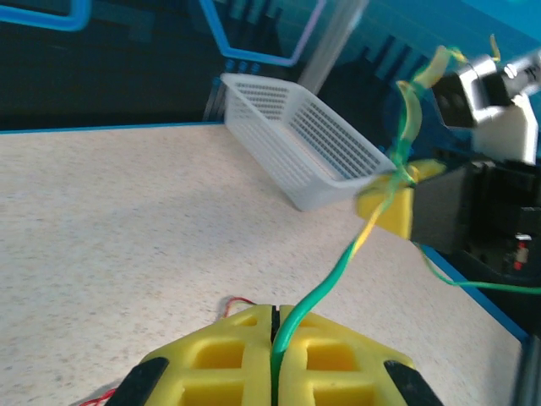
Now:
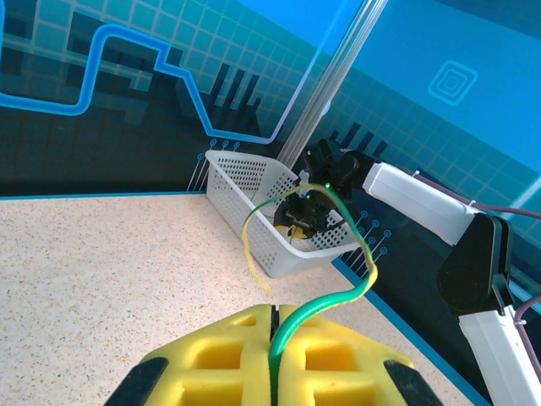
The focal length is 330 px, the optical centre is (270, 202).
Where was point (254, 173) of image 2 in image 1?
[275, 100]
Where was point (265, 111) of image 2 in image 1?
[286, 24]
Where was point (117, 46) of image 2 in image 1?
out of view
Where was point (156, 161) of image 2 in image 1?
[169, 88]
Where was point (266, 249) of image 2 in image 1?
[295, 180]
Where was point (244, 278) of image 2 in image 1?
[273, 211]
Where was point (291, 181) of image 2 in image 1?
[317, 109]
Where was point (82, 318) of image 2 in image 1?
[108, 256]
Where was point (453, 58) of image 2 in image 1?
out of view
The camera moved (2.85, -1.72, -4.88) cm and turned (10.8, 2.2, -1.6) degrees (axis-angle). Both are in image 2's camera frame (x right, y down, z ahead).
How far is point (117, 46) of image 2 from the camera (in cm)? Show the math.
In image 1: out of view, so can't triangulate
Depth by eye: about 49.5 cm
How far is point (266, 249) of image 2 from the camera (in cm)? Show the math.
In image 1: (295, 180)
Lens distortion: small
Corrected for the turn = (295, 180) rotated by (-10.8, -2.2, 1.6) degrees = (282, 243)
Shift in x = 282 - 266 = 16 px
Pixels from centre = 282 - 270 = 12 px
Depth = (focal length * move right - pixels from centre * move ahead) / shift = (330 * 2.85 - 12 * (-4.88)) / 16 = (940.5 - (-58.56)) / 16 = 999.06 / 16 = 62.4 cm
